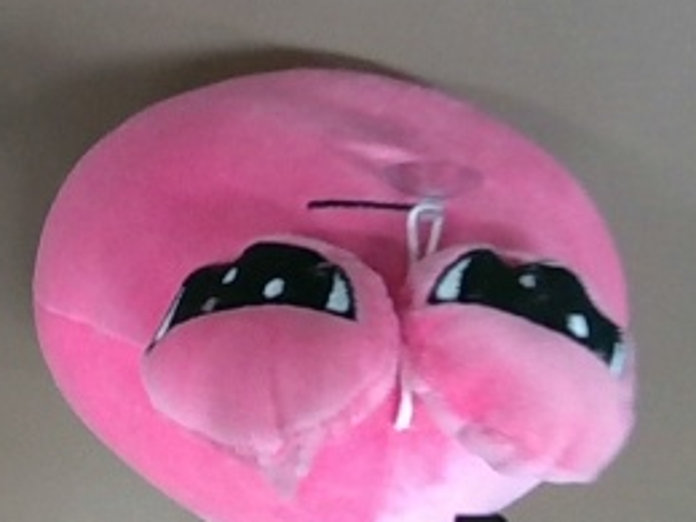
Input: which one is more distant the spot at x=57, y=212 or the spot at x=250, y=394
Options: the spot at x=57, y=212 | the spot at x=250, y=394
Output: the spot at x=57, y=212
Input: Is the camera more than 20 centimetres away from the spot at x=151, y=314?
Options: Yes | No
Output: Yes
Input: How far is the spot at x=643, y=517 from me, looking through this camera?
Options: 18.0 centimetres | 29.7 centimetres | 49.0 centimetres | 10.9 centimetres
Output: 49.0 centimetres
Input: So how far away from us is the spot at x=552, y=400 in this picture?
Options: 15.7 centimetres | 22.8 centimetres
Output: 22.8 centimetres
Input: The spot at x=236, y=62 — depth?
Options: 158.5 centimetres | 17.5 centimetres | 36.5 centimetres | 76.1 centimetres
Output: 36.5 centimetres
